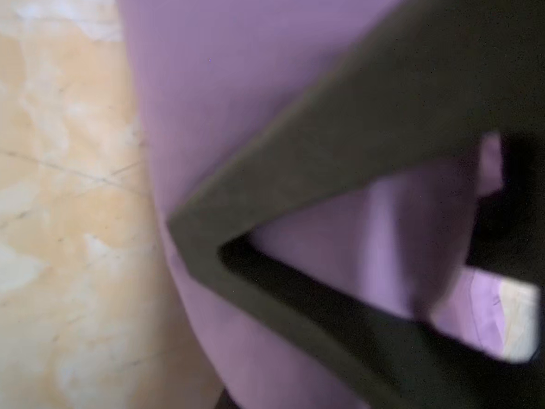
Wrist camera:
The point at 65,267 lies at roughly 80 mm from the camera.
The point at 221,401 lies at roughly 75 mm from the camera.
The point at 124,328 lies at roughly 91 mm from the camera.
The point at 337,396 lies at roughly 64 mm from the camera.
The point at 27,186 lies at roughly 73 mm from the camera.
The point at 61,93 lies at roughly 73 mm from the camera.
